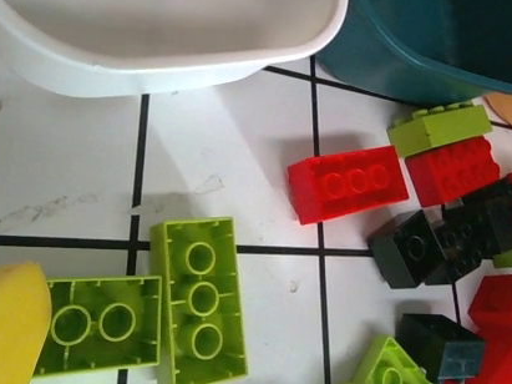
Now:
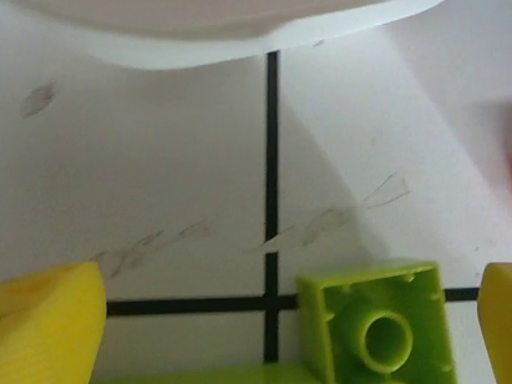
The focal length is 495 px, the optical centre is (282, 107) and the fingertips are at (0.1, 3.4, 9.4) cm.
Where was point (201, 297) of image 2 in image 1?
[89, 238]
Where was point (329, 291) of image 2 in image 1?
[170, 226]
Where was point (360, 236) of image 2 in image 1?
[191, 210]
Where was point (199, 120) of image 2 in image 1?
[96, 131]
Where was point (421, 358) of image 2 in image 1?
[220, 270]
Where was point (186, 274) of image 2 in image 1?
[80, 224]
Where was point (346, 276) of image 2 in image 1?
[180, 221]
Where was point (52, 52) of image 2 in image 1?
[4, 80]
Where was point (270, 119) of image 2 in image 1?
[141, 135]
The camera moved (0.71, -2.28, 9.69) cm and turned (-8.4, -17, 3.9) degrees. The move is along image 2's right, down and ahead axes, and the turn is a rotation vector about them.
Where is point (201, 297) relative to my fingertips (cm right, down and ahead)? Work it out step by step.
In image 1: (89, 238)
Lens distortion: small
Without the rotation = (89, 238) rotated by (8.4, 17, -3.9) degrees = (254, 163)
Shift in y = 163 − 297 = -134 px
Pixels from centre = 163 − 107 = 56 px
Depth = (focal length × move down − pixels from centre × move ahead) / shift = (495 × (-2.28) − 56 × 9.69) / (-134) = (-1128.6 − 542.64) / (-134) = -1671.24 / (-134) = 12.5 cm
Right of the camera = (x − centre x) × depth / focal length = (201 − 282) × 12.5 / 495 = -2.0 cm
Down from the camera = (y − centre y) × depth / focal length = (297 − 107) × 12.5 / 495 = 4.8 cm
Offset = (right, down, depth) − fingertips = (-2.0, 4.8, 12.5) − (0.1, 3.4, 9.4) = (-2.1, 1.4, 3.1) cm
Between the fingers? no
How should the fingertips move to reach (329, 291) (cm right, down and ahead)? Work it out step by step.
In image 1: (170, 226)
Lens distortion: small
Without the rotation = (170, 226) rotated by (8.4, 17, -3.9) degrees = (325, 151)
Shift in y = 151 − 291 = -140 px
Pixels from centre = 151 − 107 = 44 px
Depth = (focal length × move down − pixels from centre × move ahead) / shift = (495 × (-2.28) − 44 × 9.69) / (-140) = (-1128.6 − 426.36) / (-140) = -1554.96 / (-140) = 11.1 cm
Right of the camera = (x − centre x) × depth / focal length = (329 − 282) × 11.1 / 495 = 1.1 cm
Down from the camera = (y − centre y) × depth / focal length = (291 − 107) × 11.1 / 495 = 4.1 cm
Offset = (right, down, depth) − fingertips = (1.1, 4.1, 11.1) − (0.1, 3.4, 9.4) = (1.0, 0.7, 1.7) cm
Between the fingers? maybe
